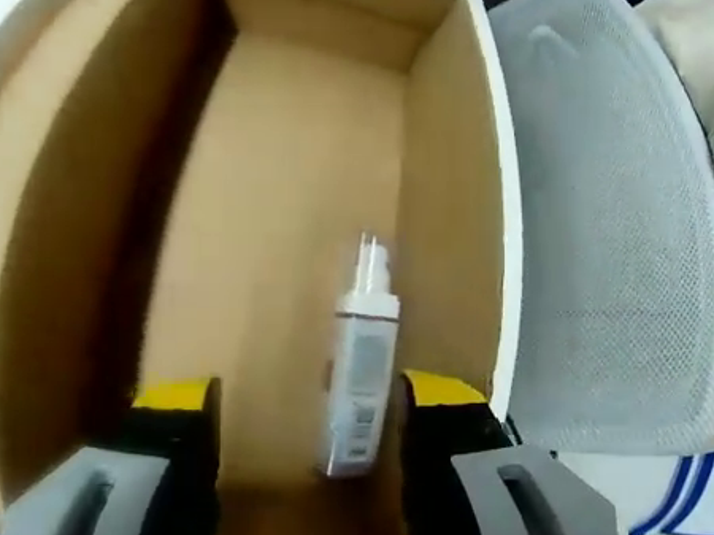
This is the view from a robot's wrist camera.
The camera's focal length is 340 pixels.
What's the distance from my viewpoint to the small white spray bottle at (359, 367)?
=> 14.4 centimeters
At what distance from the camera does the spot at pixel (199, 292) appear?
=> 15.1 centimeters
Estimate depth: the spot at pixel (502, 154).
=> 11.3 centimeters
